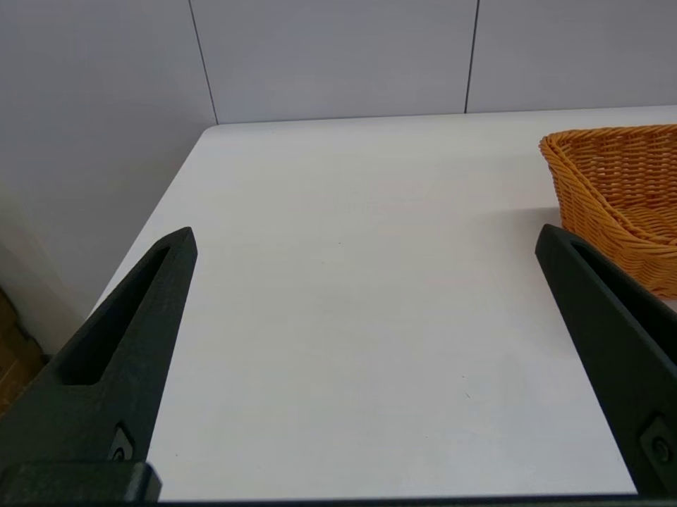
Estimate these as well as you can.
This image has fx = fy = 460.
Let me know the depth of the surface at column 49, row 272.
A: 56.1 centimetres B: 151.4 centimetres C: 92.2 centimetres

C

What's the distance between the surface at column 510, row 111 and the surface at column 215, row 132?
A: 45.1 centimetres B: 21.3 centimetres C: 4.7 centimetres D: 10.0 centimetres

A

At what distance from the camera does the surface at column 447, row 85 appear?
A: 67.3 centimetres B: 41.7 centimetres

A

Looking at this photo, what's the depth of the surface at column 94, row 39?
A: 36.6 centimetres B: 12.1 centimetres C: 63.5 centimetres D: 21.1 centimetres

C

